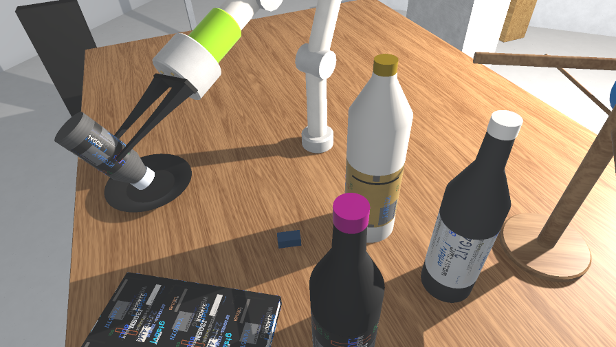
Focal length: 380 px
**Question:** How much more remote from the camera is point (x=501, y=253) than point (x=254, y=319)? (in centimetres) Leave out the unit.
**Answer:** 9.2

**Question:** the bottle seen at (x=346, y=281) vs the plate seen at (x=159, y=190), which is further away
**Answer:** plate

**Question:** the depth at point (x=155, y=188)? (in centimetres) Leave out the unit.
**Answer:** 76.5

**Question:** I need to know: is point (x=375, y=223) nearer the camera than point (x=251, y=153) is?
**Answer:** yes

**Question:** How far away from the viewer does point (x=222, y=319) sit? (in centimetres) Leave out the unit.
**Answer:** 53.7

